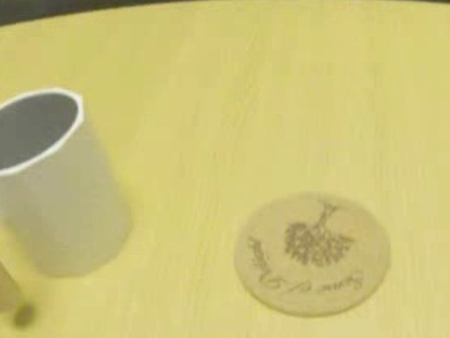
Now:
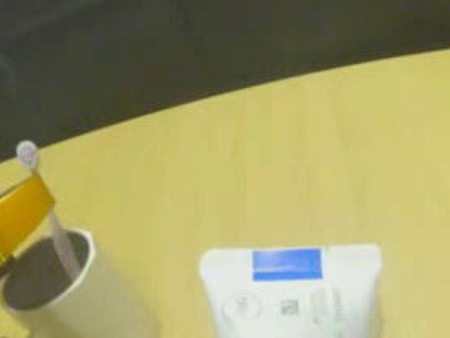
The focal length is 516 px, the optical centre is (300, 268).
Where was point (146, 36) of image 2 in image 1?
out of view
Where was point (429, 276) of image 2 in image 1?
[442, 224]
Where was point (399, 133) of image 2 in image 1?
[432, 75]
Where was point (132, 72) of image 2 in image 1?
out of view
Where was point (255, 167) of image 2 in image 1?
[271, 75]
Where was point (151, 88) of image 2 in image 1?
out of view
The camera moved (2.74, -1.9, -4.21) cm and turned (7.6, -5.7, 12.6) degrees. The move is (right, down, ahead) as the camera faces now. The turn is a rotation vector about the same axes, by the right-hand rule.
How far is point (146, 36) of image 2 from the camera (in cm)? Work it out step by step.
Same point in image 1: out of view, so can't triangulate
Depth by eye ≈ 63.0 cm
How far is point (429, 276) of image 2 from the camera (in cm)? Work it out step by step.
Same point in image 1: (442, 224)
Lens distortion: too large to triangulate
Depth by eye ≈ 36.2 cm
